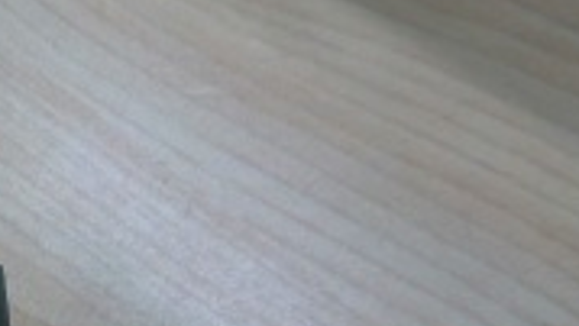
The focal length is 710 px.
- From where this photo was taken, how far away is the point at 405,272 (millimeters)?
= 101
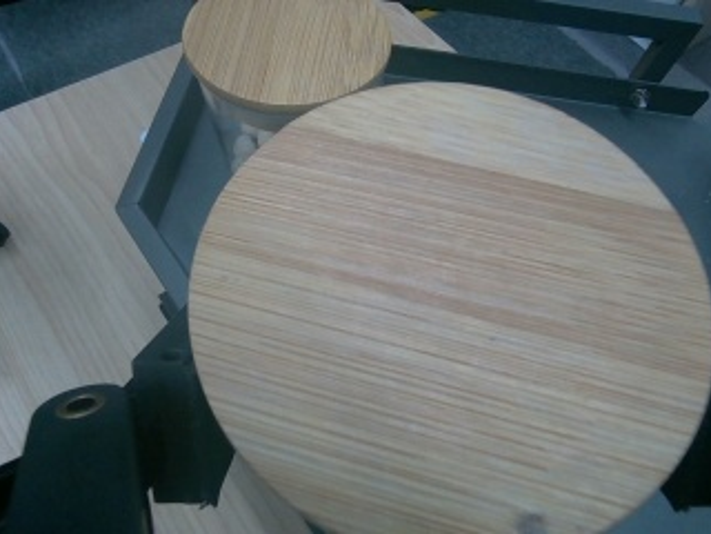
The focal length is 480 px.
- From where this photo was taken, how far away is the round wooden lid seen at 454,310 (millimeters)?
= 61
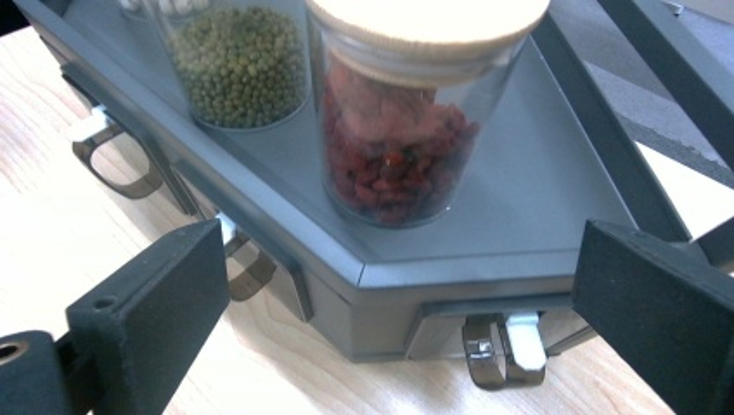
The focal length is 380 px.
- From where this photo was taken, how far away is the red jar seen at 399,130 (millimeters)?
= 113
